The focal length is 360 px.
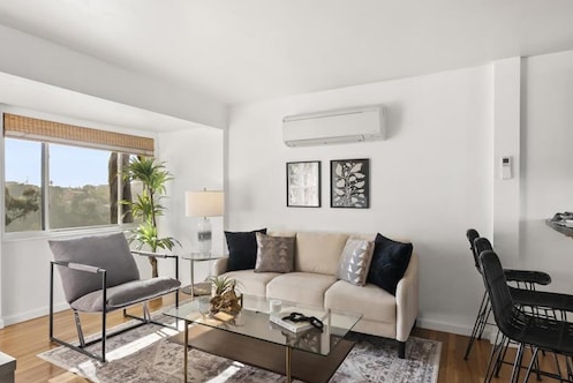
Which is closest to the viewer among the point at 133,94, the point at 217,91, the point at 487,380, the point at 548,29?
the point at 487,380

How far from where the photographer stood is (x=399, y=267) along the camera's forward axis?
300cm

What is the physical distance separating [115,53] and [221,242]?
98.4 inches

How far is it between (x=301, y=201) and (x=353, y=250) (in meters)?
1.04

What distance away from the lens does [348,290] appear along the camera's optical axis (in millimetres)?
3038

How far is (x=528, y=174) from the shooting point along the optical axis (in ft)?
10.3

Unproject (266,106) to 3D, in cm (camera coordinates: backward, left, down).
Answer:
(-443, 25, -104)

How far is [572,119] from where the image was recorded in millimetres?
3013

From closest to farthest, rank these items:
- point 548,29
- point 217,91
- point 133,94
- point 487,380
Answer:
point 487,380 < point 548,29 < point 133,94 < point 217,91

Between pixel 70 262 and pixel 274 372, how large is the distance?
1964mm

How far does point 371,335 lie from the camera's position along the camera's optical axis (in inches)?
118

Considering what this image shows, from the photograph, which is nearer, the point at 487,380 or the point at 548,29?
the point at 487,380

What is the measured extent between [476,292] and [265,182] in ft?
8.19

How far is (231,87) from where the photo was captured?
3.90 metres

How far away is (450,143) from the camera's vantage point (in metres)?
3.47

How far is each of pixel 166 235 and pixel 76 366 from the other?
2.50 meters

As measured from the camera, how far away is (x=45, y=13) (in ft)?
7.58

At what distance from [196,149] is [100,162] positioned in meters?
1.19

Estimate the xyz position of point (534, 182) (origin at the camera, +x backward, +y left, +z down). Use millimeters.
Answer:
(-3130, -2096, -70)

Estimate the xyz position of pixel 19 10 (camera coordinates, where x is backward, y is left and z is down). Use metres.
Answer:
(-2.28, 1.73, -1.16)

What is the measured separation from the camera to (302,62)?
326 cm

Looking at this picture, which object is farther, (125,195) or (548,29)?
(125,195)
